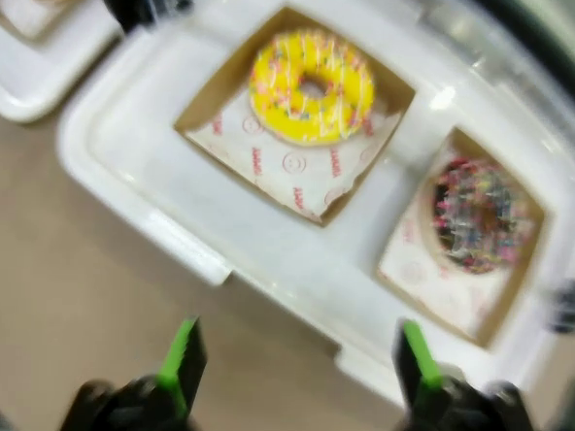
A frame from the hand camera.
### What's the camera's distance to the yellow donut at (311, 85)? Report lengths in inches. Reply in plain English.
The camera is 10.1 inches from the yellow donut at (311, 85).

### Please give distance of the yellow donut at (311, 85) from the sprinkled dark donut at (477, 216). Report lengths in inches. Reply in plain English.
About 6.4 inches, straight-line.

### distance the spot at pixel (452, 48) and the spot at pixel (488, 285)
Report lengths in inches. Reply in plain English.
About 9.0 inches.

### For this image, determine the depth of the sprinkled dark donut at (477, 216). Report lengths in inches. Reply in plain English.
9.6 inches.

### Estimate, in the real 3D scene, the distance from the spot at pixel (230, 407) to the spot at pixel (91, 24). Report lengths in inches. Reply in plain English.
It comes to 14.1 inches.

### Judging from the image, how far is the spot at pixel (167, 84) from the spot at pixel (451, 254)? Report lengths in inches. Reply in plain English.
About 10.1 inches, straight-line.

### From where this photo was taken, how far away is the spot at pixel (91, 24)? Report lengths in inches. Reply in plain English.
I'd say 10.2 inches.

